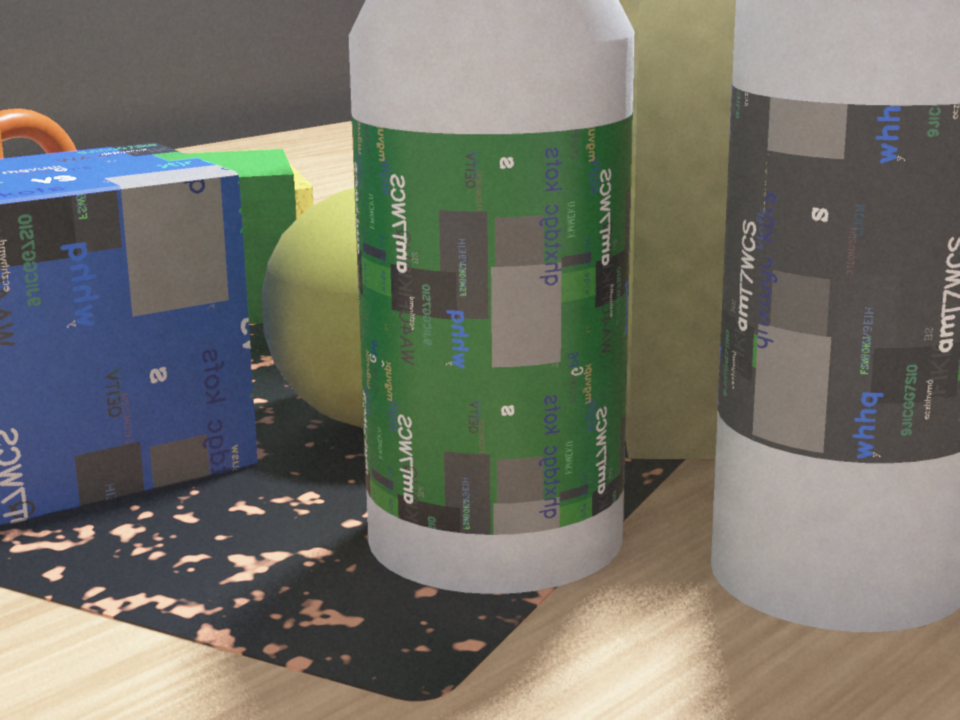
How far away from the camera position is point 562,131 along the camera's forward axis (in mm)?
299

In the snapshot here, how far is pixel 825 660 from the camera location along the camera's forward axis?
301 mm

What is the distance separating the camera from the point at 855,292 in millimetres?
289

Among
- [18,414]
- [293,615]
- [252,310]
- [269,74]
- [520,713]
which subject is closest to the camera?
[520,713]

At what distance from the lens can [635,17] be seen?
1.249 feet

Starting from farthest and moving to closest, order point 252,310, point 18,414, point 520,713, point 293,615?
point 252,310 > point 18,414 > point 293,615 > point 520,713

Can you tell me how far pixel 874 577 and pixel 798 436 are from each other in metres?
0.036

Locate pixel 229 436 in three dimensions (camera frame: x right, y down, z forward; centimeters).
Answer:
(-7.0, 2.1, 39.7)

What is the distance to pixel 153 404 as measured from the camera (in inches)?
15.02

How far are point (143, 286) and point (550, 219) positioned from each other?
124 millimetres

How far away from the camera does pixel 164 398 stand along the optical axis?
0.383 m

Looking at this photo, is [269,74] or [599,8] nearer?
[599,8]

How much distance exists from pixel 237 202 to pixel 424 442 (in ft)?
0.325

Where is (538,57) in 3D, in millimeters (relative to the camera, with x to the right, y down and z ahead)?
(12, -62, 292)

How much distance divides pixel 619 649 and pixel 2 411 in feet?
0.549

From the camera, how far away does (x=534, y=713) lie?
0.282 meters

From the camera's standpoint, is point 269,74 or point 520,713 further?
point 269,74

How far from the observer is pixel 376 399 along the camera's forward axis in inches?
13.02

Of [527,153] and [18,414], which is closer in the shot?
[527,153]

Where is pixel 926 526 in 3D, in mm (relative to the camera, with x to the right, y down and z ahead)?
(96, 36, 306)

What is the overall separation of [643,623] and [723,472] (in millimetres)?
39

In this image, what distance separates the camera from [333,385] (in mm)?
400

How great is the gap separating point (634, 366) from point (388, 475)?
95 mm
